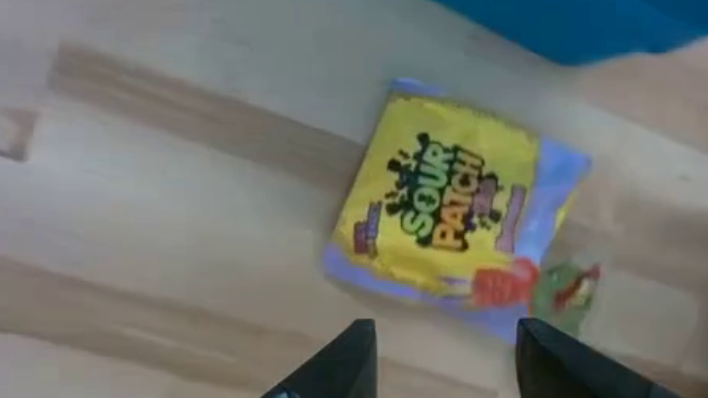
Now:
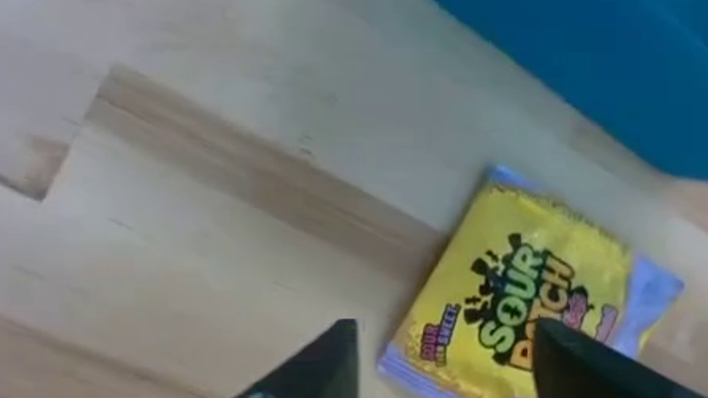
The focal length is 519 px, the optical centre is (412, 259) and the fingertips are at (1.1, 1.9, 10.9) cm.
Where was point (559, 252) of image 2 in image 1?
[468, 146]
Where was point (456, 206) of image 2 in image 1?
[370, 120]
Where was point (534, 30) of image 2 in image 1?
out of view
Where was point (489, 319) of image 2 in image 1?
[408, 209]
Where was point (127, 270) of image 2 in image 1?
[103, 210]
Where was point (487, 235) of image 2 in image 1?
[397, 138]
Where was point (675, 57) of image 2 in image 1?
out of view
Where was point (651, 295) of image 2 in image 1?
[561, 174]
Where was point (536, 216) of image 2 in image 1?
[441, 117]
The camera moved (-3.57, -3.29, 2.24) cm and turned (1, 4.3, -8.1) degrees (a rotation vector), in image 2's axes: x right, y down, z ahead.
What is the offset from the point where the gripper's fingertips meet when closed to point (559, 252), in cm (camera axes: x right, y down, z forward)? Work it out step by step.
Match in image 1: (468, 146)
Lens distortion: small
Corrected for the turn = (468, 146) rotated by (-1, -4.3, 8.1) degrees = (443, 162)
Parallax in x = 443 − 559 = -116 px
Pixels from centre = 443 − 412 = 31 px
Depth = (focal length × move right − pixels from centre × move ahead) / parallax = (519 × (-3.57) − 31 × 2.24) / (-116) = (-1852.83 − 69.44) / (-116) = -1922.27 / (-116) = 16.6 cm
Right of the camera = (x − centre x) × depth / focal length = (559 − 412) × 16.6 / 519 = 4.7 cm
Down from the camera = (y − centre y) × depth / focal length = (252 − 259) × 16.6 / 519 = -0.2 cm
Offset = (right, down, depth) − fingertips = (4.7, -0.2, 16.6) − (1.1, 1.9, 10.9) = (3.6, -2.1, 5.7) cm
If I closed now, would that point be between the fingertips? no
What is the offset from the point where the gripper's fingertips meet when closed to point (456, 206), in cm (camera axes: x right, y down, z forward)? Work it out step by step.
Match in image 1: (370, 120)
Lens distortion: small
Corrected for the turn = (370, 120) rotated by (-1, -4.3, 8.1) degrees = (350, 121)
Parallax in x = 350 − 456 = -106 px
Pixels from centre = 350 − 412 = -62 px
Depth = (focal length × move right − pixels from centre × move ahead) / parallax = (519 × (-3.57) − (-62) × 2.24) / (-106) = (-1852.83 − (-138.88)) / (-106) = -1713.95 / (-106) = 16.2 cm
Right of the camera = (x − centre x) × depth / focal length = (456 − 412) × 16.2 / 519 = 1.4 cm
Down from the camera = (y − centre y) × depth / focal length = (206 − 259) × 16.2 / 519 = -1.7 cm
Offset = (right, down, depth) − fingertips = (1.4, -1.7, 16.2) − (1.1, 1.9, 10.9) = (0.3, -3.6, 5.3) cm
If I closed now, would that point be between the fingertips? no
